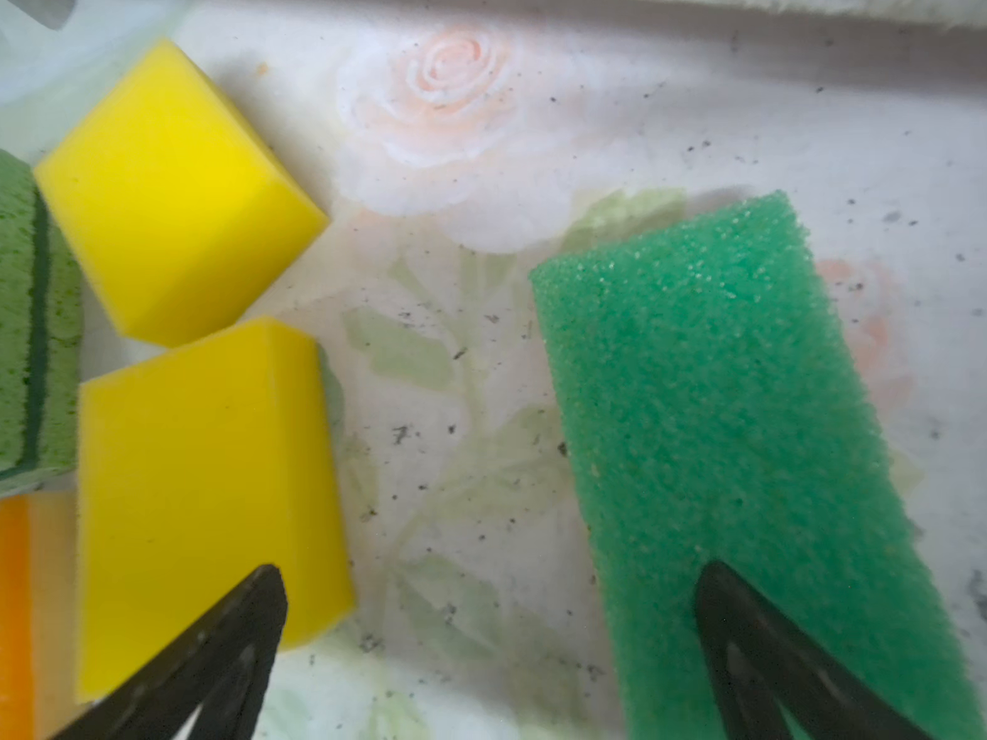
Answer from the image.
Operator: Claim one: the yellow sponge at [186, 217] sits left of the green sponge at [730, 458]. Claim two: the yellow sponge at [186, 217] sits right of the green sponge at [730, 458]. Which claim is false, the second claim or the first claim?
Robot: The second claim
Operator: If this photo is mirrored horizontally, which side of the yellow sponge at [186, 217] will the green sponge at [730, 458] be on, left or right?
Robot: Left
